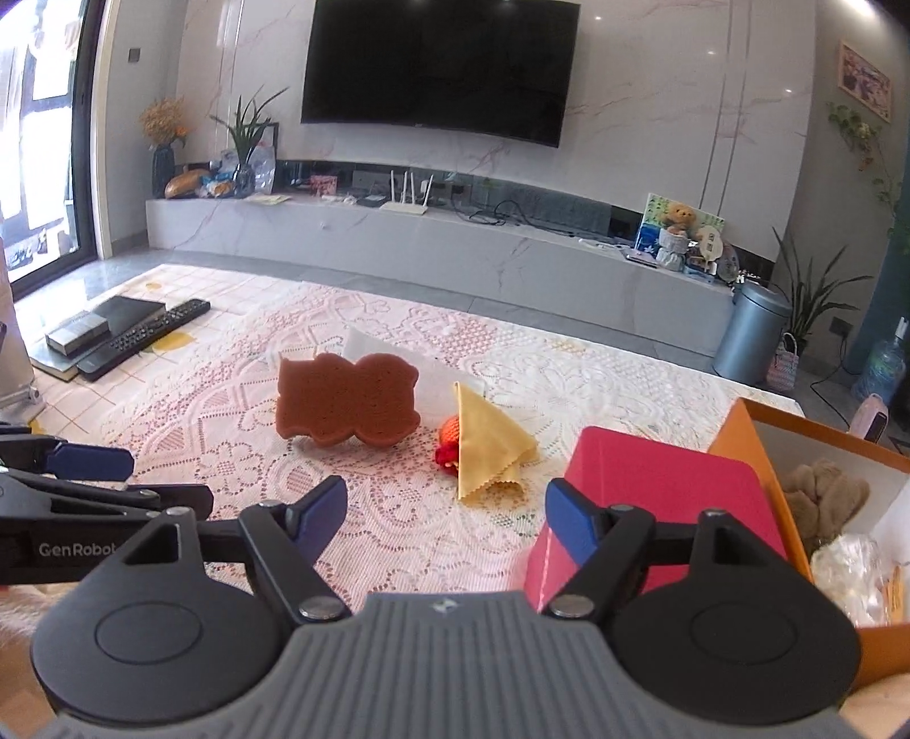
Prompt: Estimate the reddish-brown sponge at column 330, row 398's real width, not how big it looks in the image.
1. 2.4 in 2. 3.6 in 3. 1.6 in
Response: 1

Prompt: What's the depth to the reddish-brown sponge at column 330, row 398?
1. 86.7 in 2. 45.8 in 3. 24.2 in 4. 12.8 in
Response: 4

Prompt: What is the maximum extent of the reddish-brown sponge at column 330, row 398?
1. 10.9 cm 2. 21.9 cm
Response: 1

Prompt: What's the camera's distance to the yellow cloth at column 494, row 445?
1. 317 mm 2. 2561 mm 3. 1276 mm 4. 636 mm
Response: 1

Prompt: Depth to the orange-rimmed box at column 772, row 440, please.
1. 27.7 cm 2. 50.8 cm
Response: 1

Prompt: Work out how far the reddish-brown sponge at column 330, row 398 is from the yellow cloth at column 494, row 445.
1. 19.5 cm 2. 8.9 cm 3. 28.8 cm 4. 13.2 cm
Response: 4

